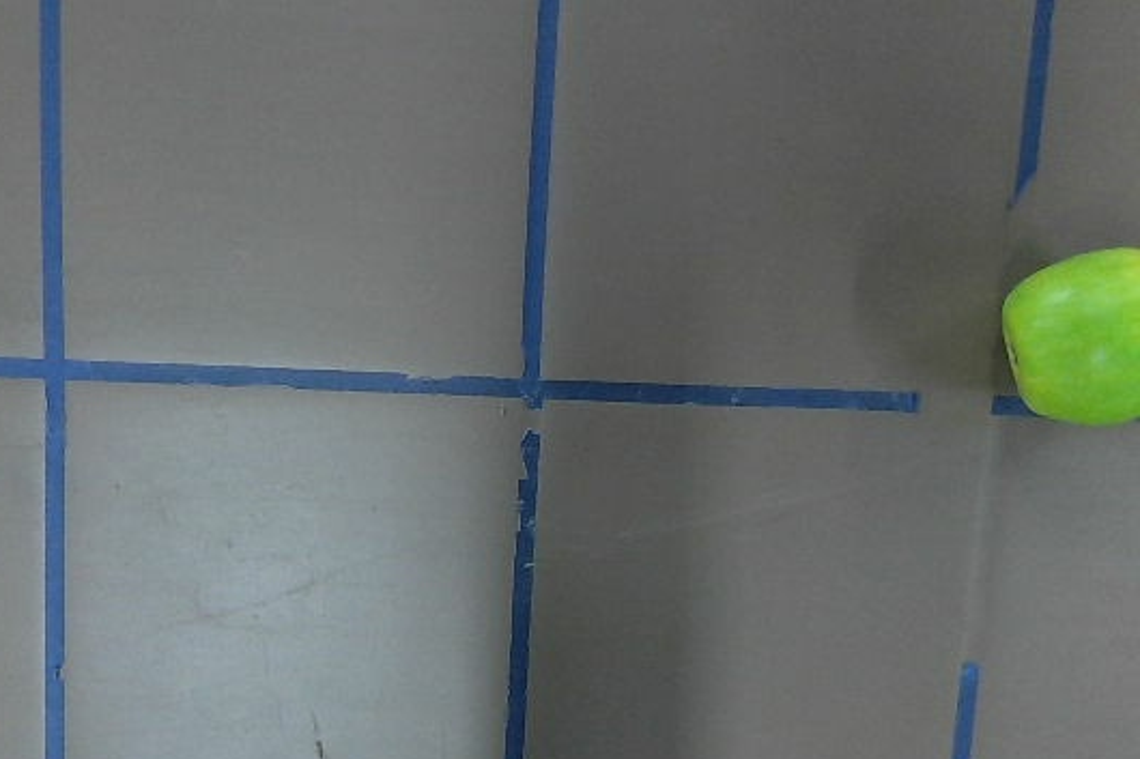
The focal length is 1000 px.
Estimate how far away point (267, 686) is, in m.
0.520
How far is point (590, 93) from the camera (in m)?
0.486
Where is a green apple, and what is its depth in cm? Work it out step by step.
Position in the image: (1070, 319)
Edges: (1071, 259), (1071, 420)
Apparent size = 420 - 259 = 161 px
Physical size ≈ 7.6 cm
Depth = focal length * physical size / apparent size = 1000 * 7.6 / 161 = 47.2 cm
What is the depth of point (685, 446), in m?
0.509
